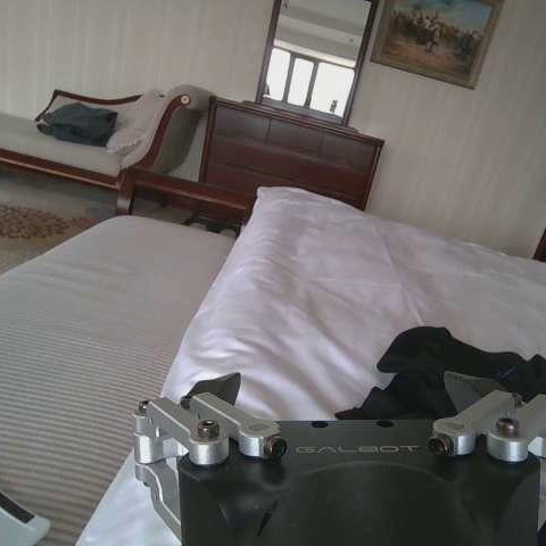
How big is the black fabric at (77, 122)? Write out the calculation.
Real span ≈ 43.1 cm
Endpoints: (43, 116), (113, 130)
Span in the image = √((113 − 43)² + (130 − 116)²) = 71 px
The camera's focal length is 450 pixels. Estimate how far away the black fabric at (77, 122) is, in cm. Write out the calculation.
Depth = focal length × real span ÷ span in the image = 450 × 43.1 ÷ 71 = 273.2 cm
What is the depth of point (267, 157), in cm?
299.2
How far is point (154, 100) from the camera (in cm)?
307.6
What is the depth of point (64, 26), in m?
3.133
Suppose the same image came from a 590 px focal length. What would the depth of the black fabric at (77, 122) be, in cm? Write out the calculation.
Depth = focal length × real span ÷ span in the image = 590 × 43.1 ÷ 71 = 358.2 cm
